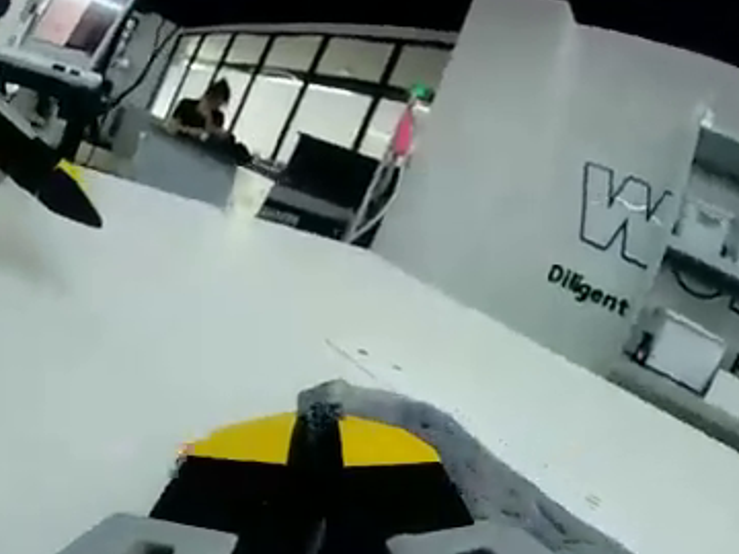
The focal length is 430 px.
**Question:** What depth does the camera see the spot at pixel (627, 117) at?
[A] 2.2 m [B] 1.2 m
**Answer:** A

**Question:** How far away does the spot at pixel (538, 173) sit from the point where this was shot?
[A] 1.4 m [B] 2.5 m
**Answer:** B

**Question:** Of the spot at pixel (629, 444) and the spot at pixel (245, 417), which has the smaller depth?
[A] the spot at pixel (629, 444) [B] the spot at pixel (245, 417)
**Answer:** B

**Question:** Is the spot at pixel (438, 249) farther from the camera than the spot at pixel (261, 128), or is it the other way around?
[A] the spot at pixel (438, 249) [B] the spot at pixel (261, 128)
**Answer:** B

